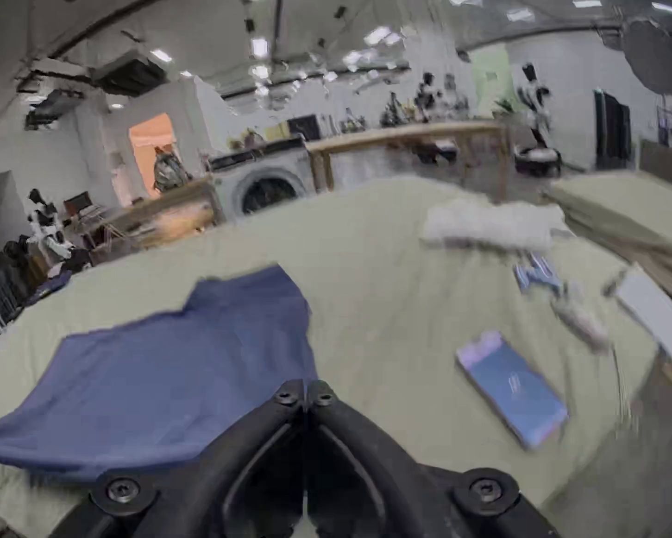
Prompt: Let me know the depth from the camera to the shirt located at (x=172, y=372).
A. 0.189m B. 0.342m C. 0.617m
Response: B

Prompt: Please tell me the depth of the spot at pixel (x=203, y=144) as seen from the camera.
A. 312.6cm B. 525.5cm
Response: B

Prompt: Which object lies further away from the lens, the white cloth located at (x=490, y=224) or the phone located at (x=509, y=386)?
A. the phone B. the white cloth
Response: B

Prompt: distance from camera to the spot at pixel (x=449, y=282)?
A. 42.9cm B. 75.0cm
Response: A

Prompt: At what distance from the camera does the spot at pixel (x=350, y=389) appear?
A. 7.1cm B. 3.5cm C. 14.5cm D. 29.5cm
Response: D

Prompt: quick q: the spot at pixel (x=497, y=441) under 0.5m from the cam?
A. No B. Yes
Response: B

